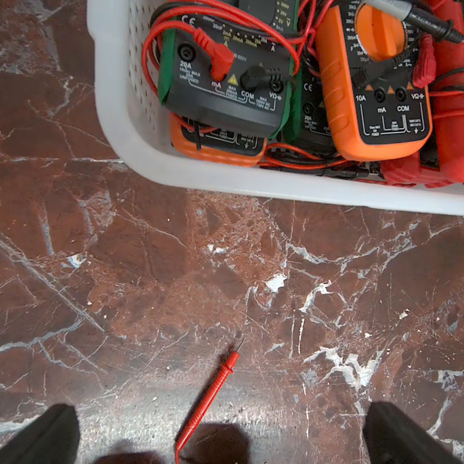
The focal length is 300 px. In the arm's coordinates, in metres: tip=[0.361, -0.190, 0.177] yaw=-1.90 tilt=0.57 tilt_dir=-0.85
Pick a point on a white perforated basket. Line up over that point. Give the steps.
White perforated basket: at (122, 2)
Where the gripper would land: (160, 317)
Error right in the picture ~ -0.030 m
Error up in the picture ~ 0.162 m
Picture right, in the arm's axes = (cos(yaw), sin(yaw)) = (cos(-1.90), sin(-1.90)) = (-0.323, -0.946)
Picture up, in the arm's axes = (-sin(yaw), cos(yaw)) = (0.946, -0.323)
Move = error right * picture right + error up * picture up = -0.030 * (-0.323, -0.946) + 0.162 * (0.946, -0.323) = (0.163, -0.024) m
Target = tip + move = (0.361, -0.190) + (0.163, -0.024) = (0.524, -0.214) m
Distance to move = sqrt(0.163**2 + (-0.024)**2) = 0.165 m
Lined up before the move (within 0.02 m)? 0.165 >= 0.02, so no
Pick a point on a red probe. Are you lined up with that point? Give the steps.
Red probe: at (227, 368)
Where the gripper would land: (160, 317)
Error right in the picture ~ 0.056 m
Error up in the picture ~ -0.042 m
Picture right, in the arm's axes = (cos(yaw), sin(yaw)) = (cos(-1.90), sin(-1.90)) = (-0.323, -0.946)
Picture up, in the arm's axes = (-sin(yaw), cos(yaw)) = (0.946, -0.323)
Move = error right * picture right + error up * picture up = 0.056 * (-0.323, -0.946) + (-0.042) * (0.946, -0.323) = (-0.058, -0.039) m
Target = tip + move = (0.361, -0.190) + (-0.058, -0.039) = (0.303, -0.229) m
Distance to move = sqrt((-0.058)**2 + (-0.039)**2) = 0.070 m
Lined up (within 0.02 m)? 0.070 >= 0.02, so no
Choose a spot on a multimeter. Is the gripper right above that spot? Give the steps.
Multimeter: at (367, 45)
Where the gripper would land: (160, 317)
Error right in the picture ~ 0.132 m
Error up in the picture ~ 0.186 m
Picture right, in the arm's axes = (cos(yaw), sin(yaw)) = (cos(-1.90), sin(-1.90)) = (-0.323, -0.946)
Picture up, in the arm's axes = (-sin(yaw), cos(yaw)) = (0.946, -0.323)
Move = error right * picture right + error up * picture up = 0.132 * (-0.323, -0.946) + 0.186 * (0.946, -0.323) = (0.133, -0.185) m
Target = tip + move = (0.361, -0.190) + (0.133, -0.185) = (0.494, -0.375) m
Distance to move = sqrt(0.133**2 + (-0.185)**2) = 0.228 m
Lined up (within 0.02 m)? 0.228 >= 0.02, so no
